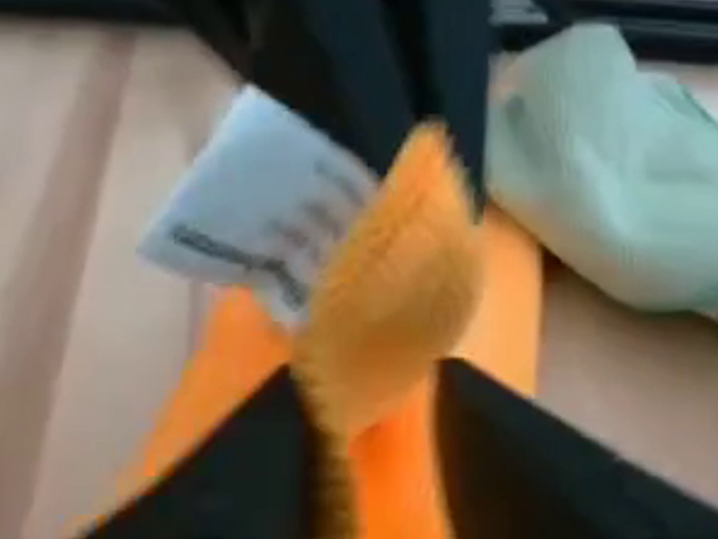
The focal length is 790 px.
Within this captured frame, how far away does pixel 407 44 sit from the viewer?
0.11m

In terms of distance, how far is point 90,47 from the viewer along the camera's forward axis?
44.6 cm

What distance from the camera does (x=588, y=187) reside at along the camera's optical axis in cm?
31.5

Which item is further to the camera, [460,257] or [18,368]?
[18,368]

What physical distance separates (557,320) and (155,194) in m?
0.18

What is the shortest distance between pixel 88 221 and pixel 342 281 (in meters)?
0.25

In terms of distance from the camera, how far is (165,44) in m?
0.46

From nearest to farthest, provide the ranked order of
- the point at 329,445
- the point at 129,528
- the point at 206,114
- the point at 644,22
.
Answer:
the point at 129,528 < the point at 329,445 < the point at 206,114 < the point at 644,22

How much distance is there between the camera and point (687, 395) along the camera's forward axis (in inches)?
11.57

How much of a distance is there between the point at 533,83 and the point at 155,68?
20.9cm

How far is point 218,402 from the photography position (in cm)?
24.9

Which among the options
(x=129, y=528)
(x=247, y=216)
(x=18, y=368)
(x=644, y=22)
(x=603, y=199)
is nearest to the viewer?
(x=129, y=528)

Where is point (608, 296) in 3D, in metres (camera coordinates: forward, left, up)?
(0.332, -0.101, -0.011)

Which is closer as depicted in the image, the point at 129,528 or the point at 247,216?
the point at 129,528

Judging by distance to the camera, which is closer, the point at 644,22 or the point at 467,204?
the point at 467,204

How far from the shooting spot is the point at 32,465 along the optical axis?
228 mm

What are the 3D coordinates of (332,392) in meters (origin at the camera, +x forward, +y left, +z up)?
(0.096, 0.004, -0.015)

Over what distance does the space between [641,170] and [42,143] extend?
0.27 metres

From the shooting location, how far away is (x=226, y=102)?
0.41 m

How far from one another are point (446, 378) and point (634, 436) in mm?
196

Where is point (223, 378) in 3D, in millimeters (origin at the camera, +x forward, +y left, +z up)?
(256, 45, -36)

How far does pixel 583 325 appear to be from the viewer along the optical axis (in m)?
0.32
